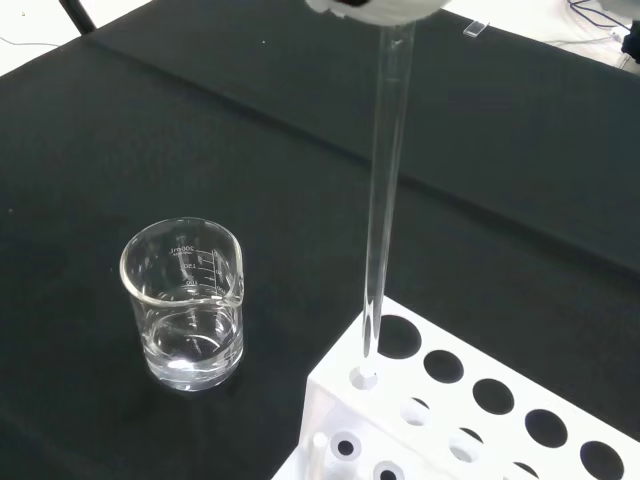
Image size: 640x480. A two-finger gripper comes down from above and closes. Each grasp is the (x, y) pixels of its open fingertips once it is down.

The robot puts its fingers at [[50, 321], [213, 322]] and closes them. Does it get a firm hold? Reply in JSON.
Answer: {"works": false, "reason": "finger_hits_object"}

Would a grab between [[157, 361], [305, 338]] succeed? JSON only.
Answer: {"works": false, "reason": "slips"}

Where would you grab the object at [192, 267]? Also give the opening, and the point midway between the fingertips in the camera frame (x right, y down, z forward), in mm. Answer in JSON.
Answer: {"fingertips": [[107, 302], [259, 280]], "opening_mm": 89, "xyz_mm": [-82, 30, 367]}

